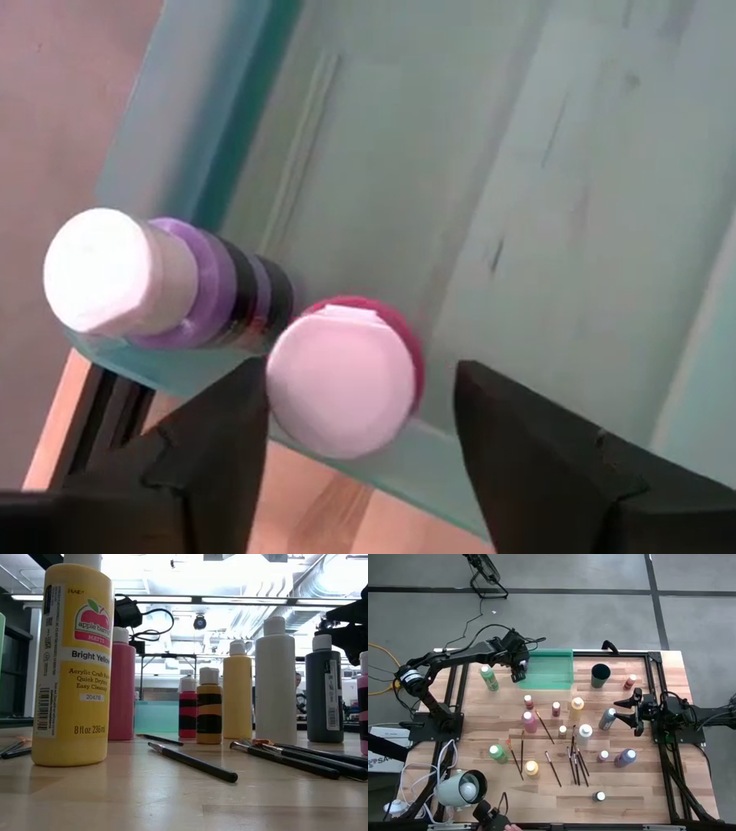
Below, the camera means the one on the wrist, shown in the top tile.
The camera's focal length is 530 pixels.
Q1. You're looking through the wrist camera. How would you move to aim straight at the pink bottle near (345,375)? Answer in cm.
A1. left by 0.5, then up by 1.3

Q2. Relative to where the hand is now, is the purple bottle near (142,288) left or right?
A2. left

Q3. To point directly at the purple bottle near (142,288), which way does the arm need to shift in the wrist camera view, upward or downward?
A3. up

